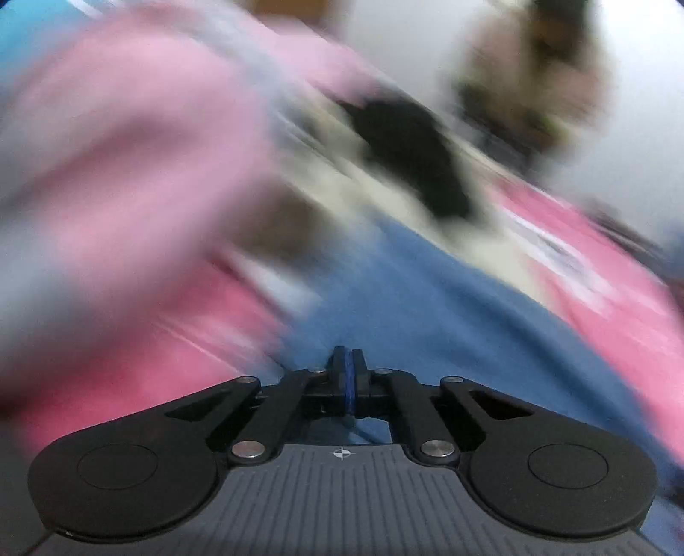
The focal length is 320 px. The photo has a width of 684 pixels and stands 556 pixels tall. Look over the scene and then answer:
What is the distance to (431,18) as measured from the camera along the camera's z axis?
1.263 metres

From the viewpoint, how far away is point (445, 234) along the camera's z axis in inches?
11.84

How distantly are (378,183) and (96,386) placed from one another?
294 mm

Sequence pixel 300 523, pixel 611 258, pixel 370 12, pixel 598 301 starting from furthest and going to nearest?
pixel 370 12, pixel 611 258, pixel 598 301, pixel 300 523

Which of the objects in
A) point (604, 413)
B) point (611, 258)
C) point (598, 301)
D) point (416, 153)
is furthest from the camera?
point (611, 258)

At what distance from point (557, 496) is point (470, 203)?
32.9 cm

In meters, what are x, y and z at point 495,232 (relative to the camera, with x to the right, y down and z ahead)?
(0.180, -0.062, 0.353)

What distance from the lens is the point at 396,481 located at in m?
0.055

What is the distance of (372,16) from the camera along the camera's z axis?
1.392 meters

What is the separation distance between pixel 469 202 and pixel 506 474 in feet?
1.053

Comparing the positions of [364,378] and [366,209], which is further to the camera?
[366,209]

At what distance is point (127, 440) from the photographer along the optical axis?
57mm

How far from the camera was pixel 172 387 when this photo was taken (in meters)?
0.168

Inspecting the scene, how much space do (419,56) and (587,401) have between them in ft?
5.984

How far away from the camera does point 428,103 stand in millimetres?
1527

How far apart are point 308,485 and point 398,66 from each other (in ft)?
6.380

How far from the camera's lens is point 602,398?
21.1cm

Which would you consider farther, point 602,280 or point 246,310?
point 602,280

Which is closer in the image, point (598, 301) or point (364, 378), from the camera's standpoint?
point (364, 378)

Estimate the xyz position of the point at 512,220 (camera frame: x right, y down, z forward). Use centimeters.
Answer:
(32.7, -12.5, 56.1)

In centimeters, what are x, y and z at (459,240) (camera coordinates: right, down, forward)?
(11.3, -4.3, 30.3)

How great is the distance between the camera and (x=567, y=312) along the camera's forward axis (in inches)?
14.12

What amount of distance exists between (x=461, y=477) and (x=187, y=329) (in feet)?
0.643
